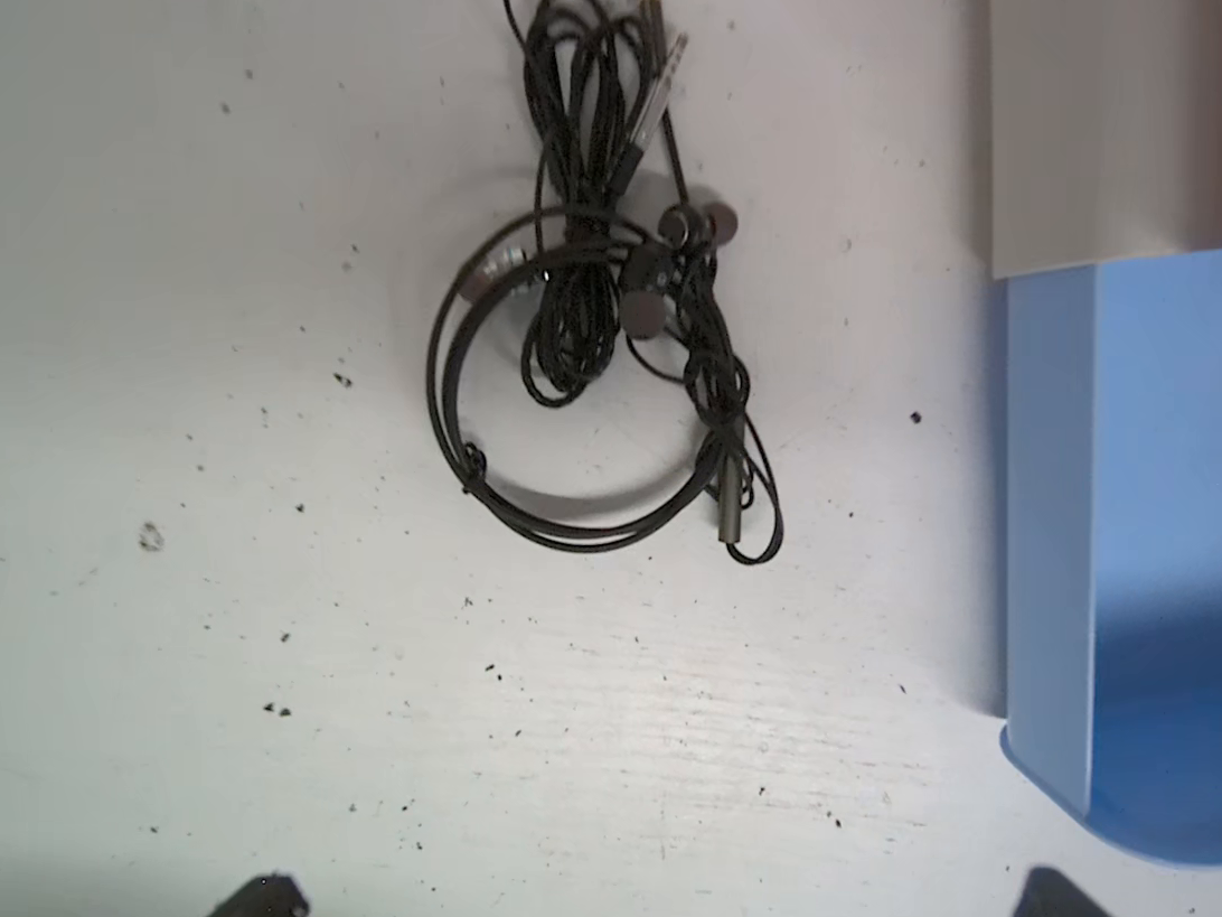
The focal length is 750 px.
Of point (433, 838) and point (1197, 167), point (433, 838) is lower.
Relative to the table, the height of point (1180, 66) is 7.5cm.
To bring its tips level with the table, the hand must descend 12.5cm.
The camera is 21.0cm above the table.
